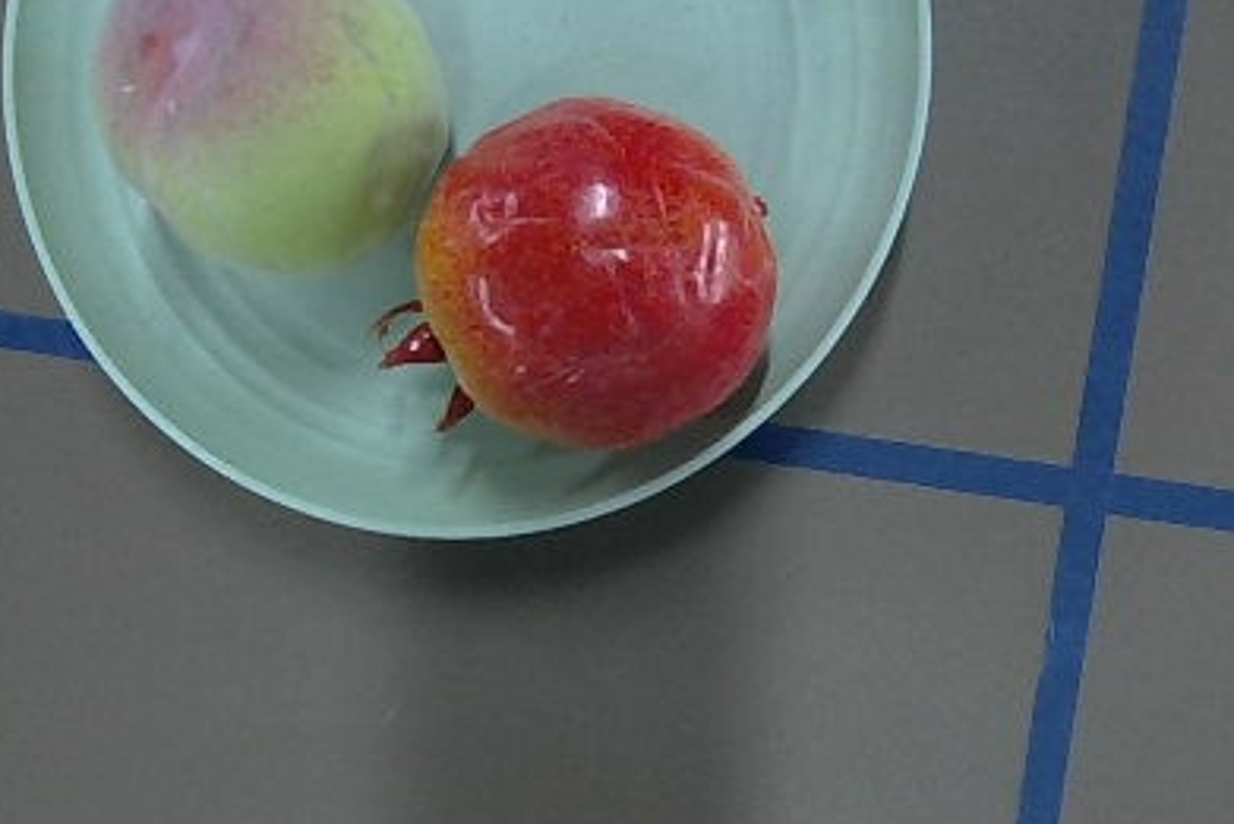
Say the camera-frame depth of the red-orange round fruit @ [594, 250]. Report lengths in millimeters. Its depth is about 297 millimeters.
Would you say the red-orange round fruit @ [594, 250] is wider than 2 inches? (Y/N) Y.
